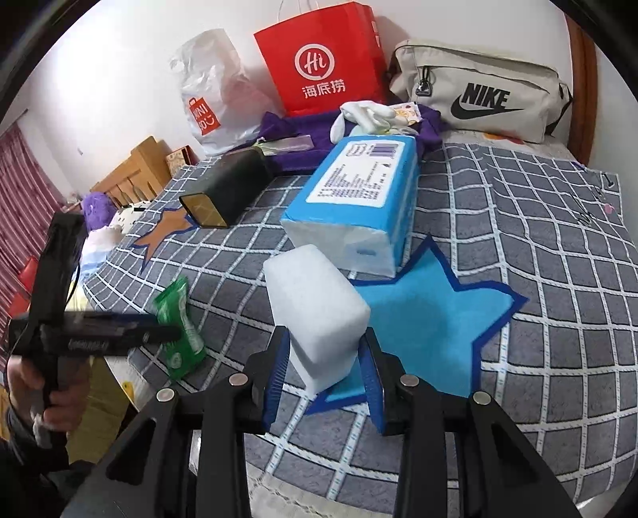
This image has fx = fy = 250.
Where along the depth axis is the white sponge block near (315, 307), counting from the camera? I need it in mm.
Approximately 101 mm

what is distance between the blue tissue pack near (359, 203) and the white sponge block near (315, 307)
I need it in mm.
Approximately 102 mm

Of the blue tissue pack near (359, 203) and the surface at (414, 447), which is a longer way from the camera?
The blue tissue pack near (359, 203)

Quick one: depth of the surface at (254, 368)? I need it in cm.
Approximately 8.4 cm

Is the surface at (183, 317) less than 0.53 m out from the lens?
Yes

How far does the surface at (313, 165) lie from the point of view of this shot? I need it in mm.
Approximately 319 mm

